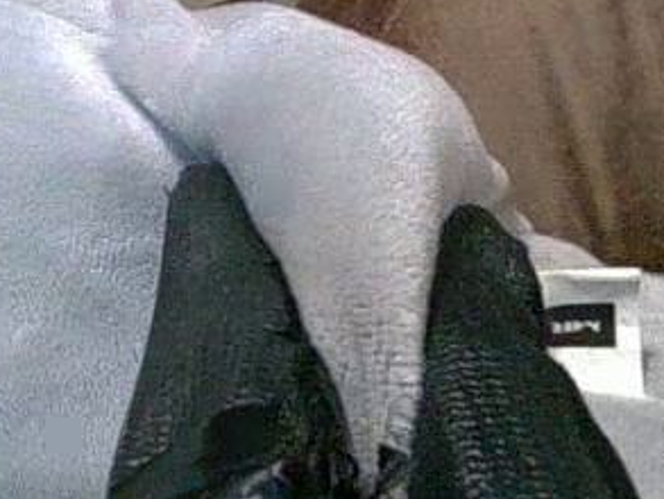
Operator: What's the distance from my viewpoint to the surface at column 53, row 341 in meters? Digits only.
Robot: 0.11
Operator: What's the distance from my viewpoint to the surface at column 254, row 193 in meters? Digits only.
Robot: 0.08
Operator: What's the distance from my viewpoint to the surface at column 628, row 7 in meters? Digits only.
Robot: 0.59
